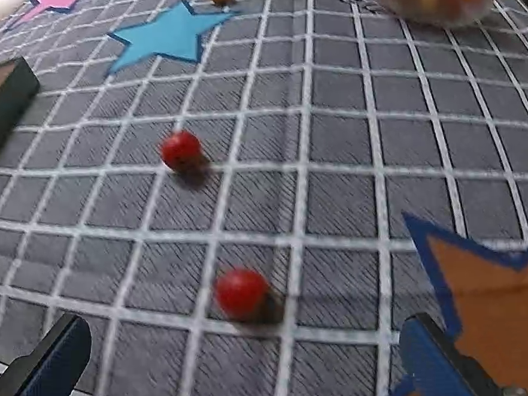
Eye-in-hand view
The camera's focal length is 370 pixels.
Which side of the image centre is crowded by the blue star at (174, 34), right or left? -> left
If this photo were printed on thin paper, held up to a light and viewed from the back, on which side would the blue star be: right or left? -> right
